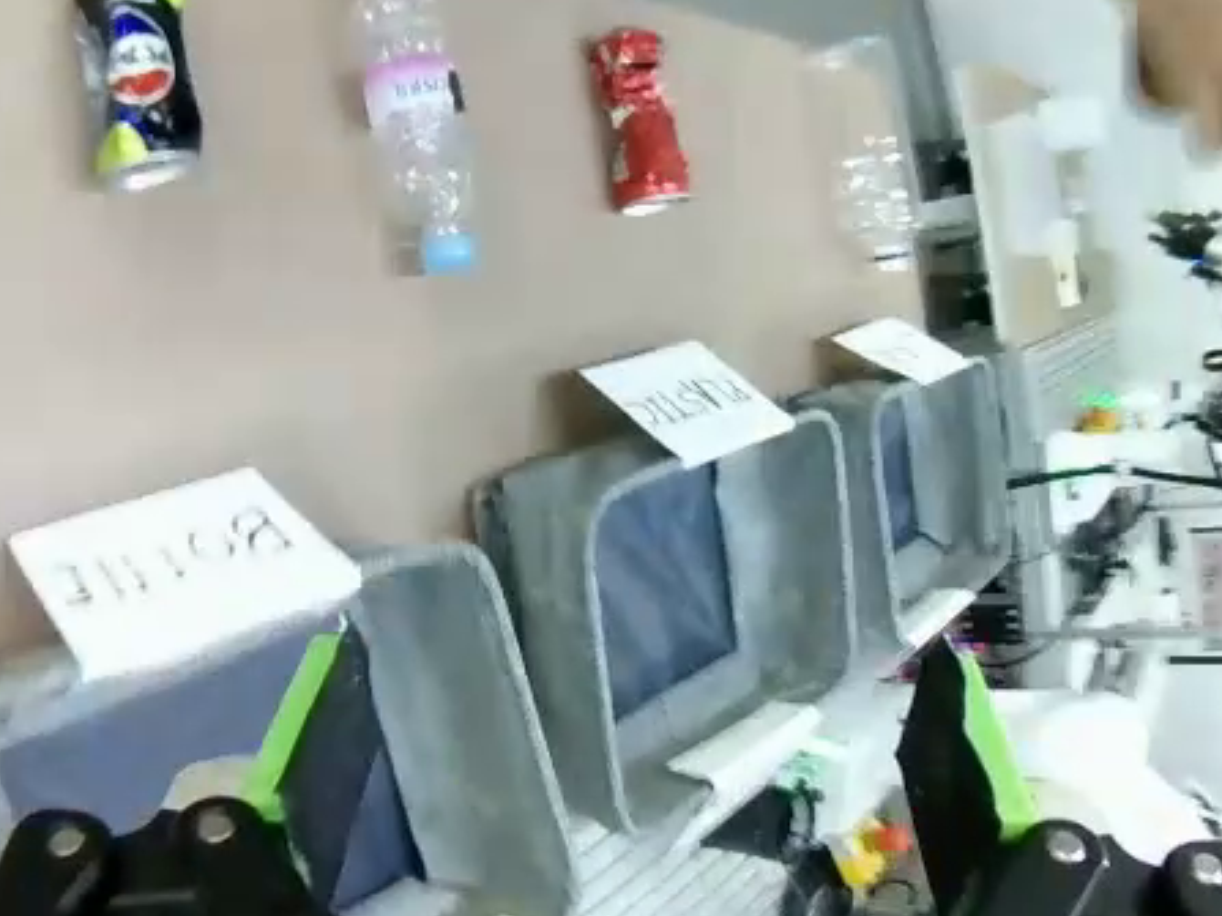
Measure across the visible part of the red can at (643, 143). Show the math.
Actual size ~ 13.4 cm
Edge pixels: (625, 27), (654, 211)
Apparent size = sqrt((654 - 625)**2 + (211 - 27)**2) = 186 px
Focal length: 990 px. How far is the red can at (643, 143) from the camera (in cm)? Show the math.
Distance = focal length * actual size / apparent size = 990 * 13.4 / 186 = 71.3 cm
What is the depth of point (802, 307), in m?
0.88
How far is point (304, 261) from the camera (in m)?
0.52
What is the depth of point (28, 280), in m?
0.41
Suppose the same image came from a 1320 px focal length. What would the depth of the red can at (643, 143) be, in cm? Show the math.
Distance = focal length * actual size / apparent size = 1320 * 13.4 / 186 = 95.1 cm
